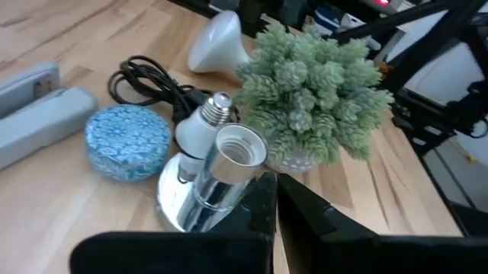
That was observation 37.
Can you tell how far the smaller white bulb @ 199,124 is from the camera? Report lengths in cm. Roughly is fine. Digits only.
19

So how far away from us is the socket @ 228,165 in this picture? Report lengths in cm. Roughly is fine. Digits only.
15

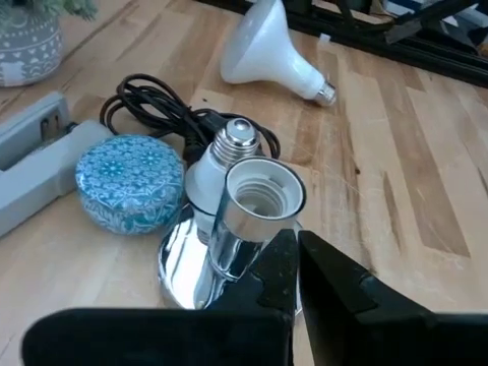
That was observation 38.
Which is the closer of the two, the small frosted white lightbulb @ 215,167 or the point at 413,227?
small frosted white lightbulb @ 215,167

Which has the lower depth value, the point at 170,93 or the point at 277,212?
point at 277,212

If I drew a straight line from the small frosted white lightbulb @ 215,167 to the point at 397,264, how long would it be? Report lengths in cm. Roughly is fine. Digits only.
16

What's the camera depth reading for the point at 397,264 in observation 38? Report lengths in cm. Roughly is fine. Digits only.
24

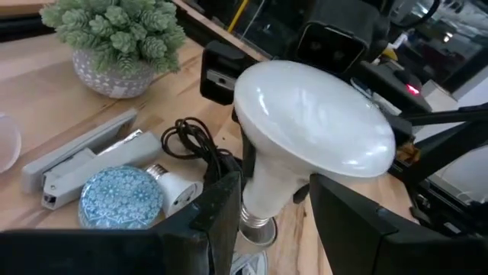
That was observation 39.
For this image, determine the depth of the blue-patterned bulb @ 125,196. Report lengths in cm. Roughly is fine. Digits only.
20

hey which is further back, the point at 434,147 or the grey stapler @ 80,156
point at 434,147

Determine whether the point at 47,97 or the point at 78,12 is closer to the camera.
point at 78,12

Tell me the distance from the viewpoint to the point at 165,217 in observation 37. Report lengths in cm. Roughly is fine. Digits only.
18

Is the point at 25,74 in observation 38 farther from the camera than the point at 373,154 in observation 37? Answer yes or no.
No

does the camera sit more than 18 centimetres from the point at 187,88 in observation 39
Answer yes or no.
Yes

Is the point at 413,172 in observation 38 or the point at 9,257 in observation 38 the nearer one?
point at 9,257 in observation 38

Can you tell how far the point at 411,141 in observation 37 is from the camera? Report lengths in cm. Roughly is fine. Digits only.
47

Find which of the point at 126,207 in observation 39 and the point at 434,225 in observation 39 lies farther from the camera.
point at 434,225 in observation 39

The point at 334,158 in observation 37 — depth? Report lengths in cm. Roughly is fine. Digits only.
22

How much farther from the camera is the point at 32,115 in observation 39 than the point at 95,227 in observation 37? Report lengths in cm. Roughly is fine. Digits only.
8

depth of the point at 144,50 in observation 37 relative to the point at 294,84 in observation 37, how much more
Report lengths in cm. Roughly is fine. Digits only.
14

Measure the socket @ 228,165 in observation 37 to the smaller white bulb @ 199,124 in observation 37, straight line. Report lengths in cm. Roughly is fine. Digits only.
6

